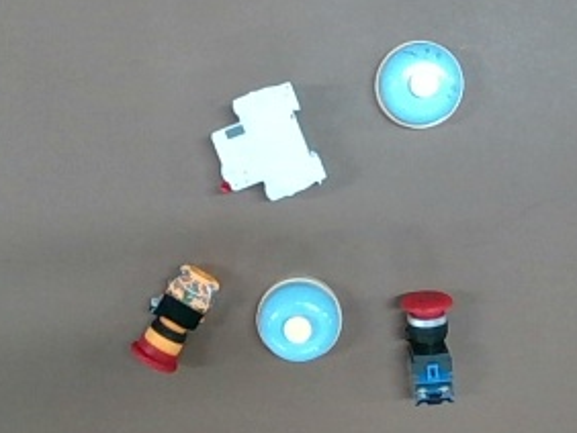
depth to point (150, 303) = 61.0 cm.
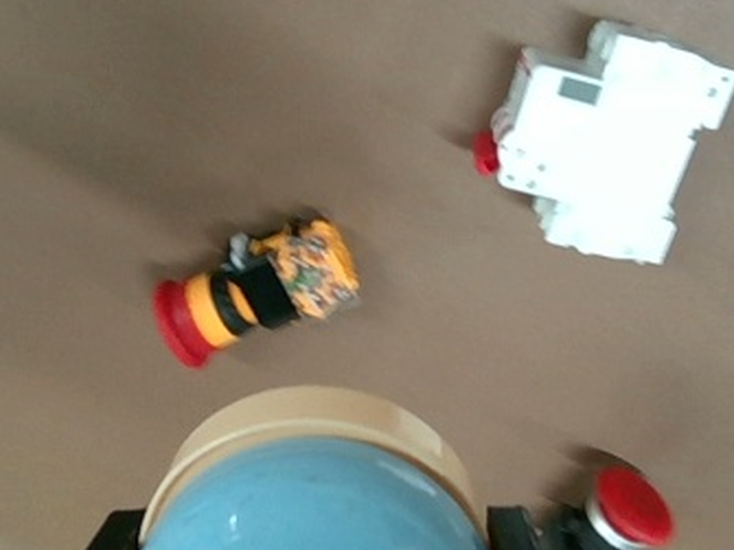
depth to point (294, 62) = 31.7 cm.
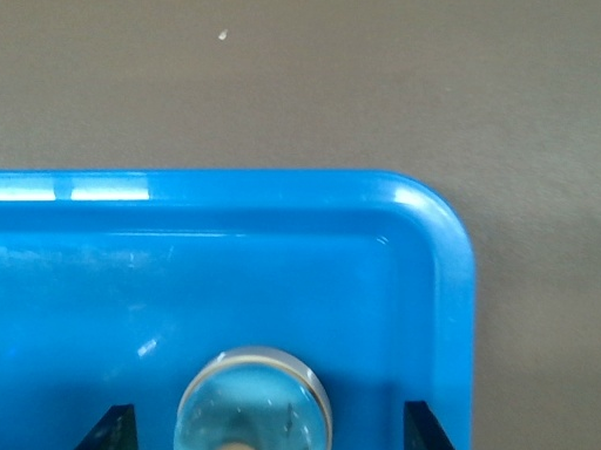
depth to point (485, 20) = 18.9 cm.
